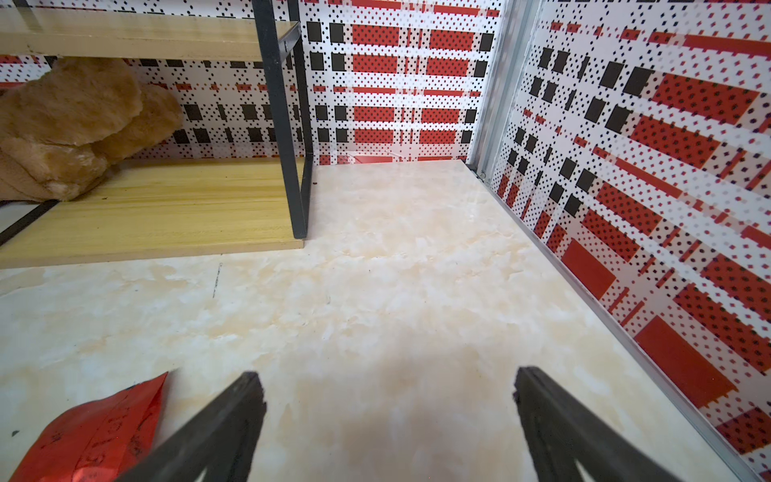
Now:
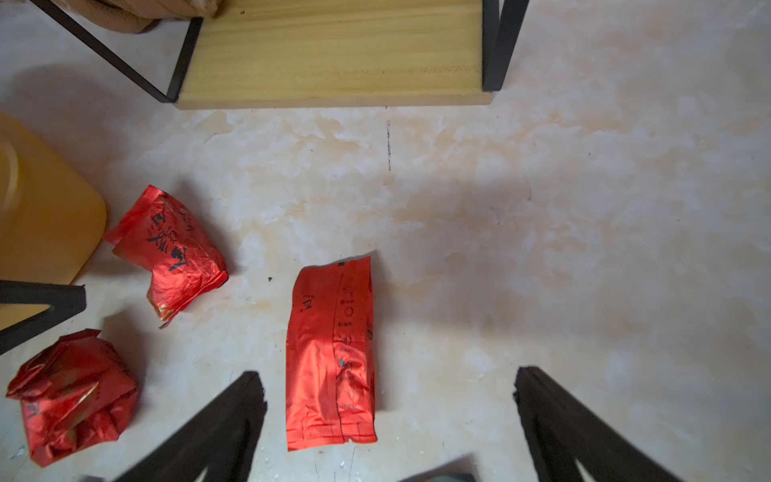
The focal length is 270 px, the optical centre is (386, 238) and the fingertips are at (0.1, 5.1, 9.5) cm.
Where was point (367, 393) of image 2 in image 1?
out of view
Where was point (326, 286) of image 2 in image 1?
[91, 417]
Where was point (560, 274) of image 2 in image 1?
[351, 353]
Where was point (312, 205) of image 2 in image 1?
[117, 337]
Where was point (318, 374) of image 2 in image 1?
out of view
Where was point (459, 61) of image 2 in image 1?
[282, 223]
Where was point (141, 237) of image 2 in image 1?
out of view
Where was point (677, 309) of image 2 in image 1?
[433, 360]
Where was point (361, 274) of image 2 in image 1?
[148, 393]
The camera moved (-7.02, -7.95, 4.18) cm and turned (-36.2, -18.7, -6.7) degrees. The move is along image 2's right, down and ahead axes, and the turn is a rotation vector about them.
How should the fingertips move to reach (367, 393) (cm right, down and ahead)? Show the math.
Same point in image 1: out of view, so can't triangulate
Estimated depth ≈ 15.9 cm
Right of the camera ≈ -1.1 cm
Down from the camera ≈ 8.5 cm
From the fingertips = (right, down, depth) − fingertips = (-1.1, 8.5, 15.9) − (0.1, 5.1, 9.5) = (-1.2, 3.4, 6.4) cm
Would closing now pinch that exact spot? no
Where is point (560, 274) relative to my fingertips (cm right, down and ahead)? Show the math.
Same point in image 1: (351, 353)
Lens distortion: small
Without the rotation = (351, 353) rotated by (36.2, 18.7, 6.7) degrees = (440, 175)
Shift in x = 440 − 560 = -120 px
Pixels from centre = 440 − 386 = 54 px
Depth = (focal length × move right − pixels from centre × move ahead) / shift = (270 × (-7.02) − 54 × 4.18) / (-120) = (-1895.4 − 225.72) / (-120) = -2121.12 / (-120) = 17.7 cm
Right of the camera ≈ 11.4 cm
Down from the camera ≈ 2.2 cm
From the fingertips = (right, down, depth) − fingertips = (11.4, 2.2, 17.7) − (0.1, 5.1, 9.5) = (11.3, -2.9, 8.2) cm
Would closing now pinch that exact spot? no
